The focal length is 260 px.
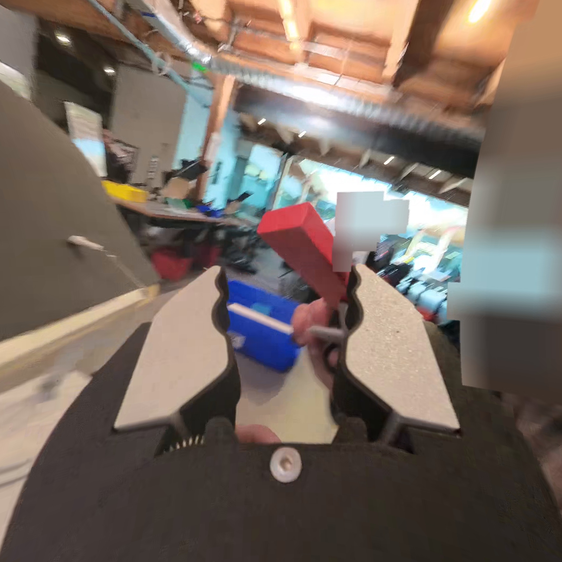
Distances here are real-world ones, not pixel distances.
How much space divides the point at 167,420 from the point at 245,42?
17.430 feet

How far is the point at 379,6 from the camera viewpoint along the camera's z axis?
2.855 metres

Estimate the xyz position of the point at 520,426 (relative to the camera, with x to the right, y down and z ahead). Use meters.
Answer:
(0.305, 0.186, 0.310)

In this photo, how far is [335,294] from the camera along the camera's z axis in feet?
0.535

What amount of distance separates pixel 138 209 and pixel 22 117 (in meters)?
2.021

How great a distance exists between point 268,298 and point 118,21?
217.09 inches

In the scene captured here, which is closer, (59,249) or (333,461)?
(333,461)

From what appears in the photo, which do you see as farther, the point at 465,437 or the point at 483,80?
the point at 483,80

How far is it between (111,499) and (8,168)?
0.364 metres

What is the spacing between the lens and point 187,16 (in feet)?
11.680

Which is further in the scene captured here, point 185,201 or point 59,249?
point 185,201

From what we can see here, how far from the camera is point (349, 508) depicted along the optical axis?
4.2 centimetres

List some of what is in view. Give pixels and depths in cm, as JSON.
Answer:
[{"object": "blue bin", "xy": [263, 338], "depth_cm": 55.4}, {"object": "red block", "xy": [299, 243], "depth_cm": 12.3}]

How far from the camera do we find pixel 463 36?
281.6 cm

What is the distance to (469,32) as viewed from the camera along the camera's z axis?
2739mm

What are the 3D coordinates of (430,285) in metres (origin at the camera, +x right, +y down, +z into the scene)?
(2.779, 0.108, 4.657)

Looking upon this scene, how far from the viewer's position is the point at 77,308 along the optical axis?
255 millimetres

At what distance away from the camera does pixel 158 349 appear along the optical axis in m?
0.078
